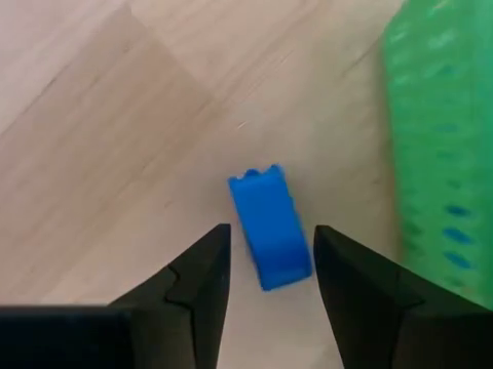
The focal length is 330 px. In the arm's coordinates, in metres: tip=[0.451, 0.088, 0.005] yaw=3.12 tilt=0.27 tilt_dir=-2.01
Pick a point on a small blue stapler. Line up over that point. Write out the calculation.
Small blue stapler: at (270, 230)
Where the gripper would land: (277, 242)
Gap right in the picture ≈ -0.003 m
Gap up in the picture ≈ 0.006 m
Picture right, in the arm's axes = (cos(yaw), sin(yaw)) = (cos(3.12), sin(3.12)) = (-1.000, 0.022)
Picture up, in the arm's axes = (-sin(yaw), cos(yaw)) = (-0.022, -1.000)
Move = gap right × picture right + gap up × picture up = -0.003 × (-1.000, 0.022) + 0.006 × (-0.022, -1.000) = (0.003, -0.006) m
Goal = tip + move = (0.451, 0.088) + (0.003, -0.006) = (0.454, 0.082) m
Length of the move = √(0.003² + (-0.006)²) = 0.007 m
Already lined up (within 0.02 m)? 0.007 < 0.02, so yes
